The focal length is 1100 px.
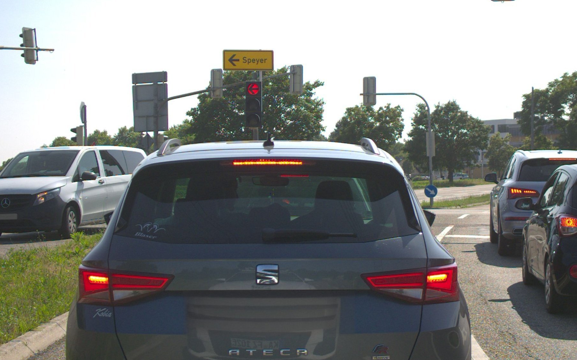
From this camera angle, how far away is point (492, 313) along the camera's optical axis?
1083cm

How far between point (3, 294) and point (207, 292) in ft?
21.2

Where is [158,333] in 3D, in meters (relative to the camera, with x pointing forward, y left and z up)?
(4.36, 0.52, -0.61)

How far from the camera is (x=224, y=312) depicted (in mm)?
4367

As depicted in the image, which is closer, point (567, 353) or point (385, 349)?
point (385, 349)

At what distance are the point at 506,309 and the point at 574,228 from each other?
113 cm

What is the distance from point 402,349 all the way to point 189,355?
0.84 m

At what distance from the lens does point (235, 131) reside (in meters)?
67.5

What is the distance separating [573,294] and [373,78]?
4177 cm

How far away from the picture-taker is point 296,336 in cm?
445

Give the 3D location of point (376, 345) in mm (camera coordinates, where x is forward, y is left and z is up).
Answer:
(4342, -347, -649)

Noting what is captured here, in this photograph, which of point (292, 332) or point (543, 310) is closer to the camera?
point (292, 332)

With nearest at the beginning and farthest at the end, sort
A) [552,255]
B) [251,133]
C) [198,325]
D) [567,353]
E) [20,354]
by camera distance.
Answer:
[198,325] → [20,354] → [567,353] → [552,255] → [251,133]

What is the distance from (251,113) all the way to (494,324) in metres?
58.2

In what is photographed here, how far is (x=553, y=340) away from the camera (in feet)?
30.2

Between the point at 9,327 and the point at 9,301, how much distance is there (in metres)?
1.55

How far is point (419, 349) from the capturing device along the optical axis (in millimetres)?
4342

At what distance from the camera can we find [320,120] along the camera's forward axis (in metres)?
68.2

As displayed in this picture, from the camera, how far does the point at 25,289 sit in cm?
1122

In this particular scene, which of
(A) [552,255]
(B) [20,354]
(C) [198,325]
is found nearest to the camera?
(C) [198,325]

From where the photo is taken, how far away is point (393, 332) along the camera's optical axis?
4387 millimetres

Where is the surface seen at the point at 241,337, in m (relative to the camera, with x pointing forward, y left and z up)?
(4.31, 0.19, -0.61)

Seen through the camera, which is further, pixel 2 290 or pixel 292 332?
pixel 2 290
